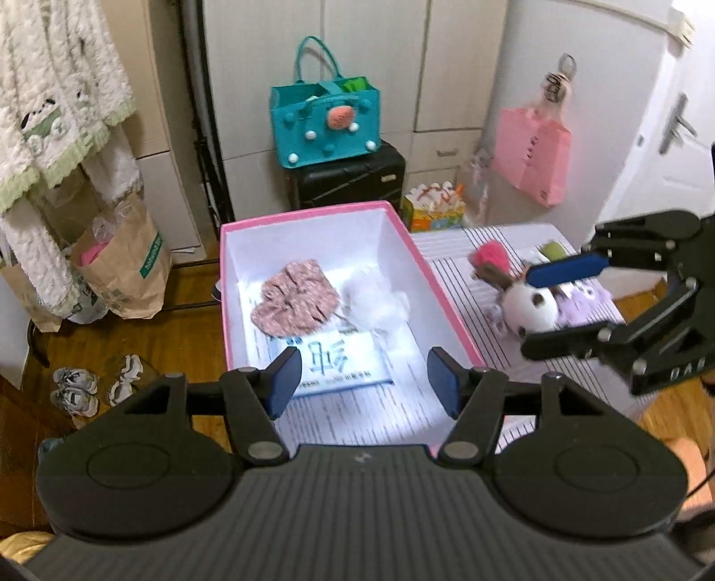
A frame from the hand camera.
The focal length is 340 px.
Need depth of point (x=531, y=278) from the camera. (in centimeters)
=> 19.9 centimeters.
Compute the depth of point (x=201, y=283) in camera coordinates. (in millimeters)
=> 1244 millimeters.
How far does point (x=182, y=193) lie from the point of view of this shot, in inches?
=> 41.7 inches.
